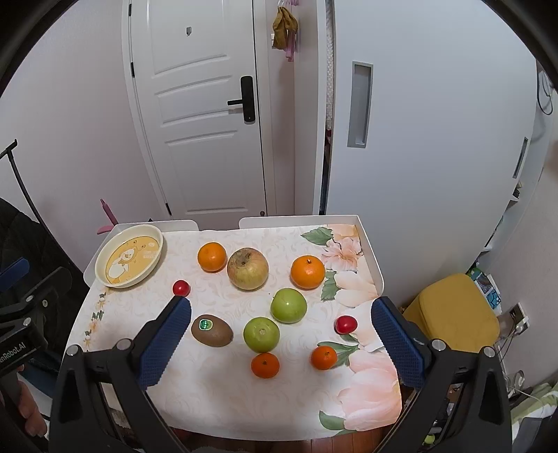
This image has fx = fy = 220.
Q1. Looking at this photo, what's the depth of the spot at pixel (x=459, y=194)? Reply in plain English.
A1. I'd say 51.1 centimetres.

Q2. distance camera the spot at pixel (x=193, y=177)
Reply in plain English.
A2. Estimated at 131.1 centimetres.

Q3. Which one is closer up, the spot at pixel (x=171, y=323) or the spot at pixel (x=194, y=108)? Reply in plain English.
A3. That would be the spot at pixel (x=171, y=323).

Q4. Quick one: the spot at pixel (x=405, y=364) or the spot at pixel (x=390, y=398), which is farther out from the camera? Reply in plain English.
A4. The spot at pixel (x=390, y=398).

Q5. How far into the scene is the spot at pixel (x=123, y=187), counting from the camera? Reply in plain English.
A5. 99.0 centimetres or so.

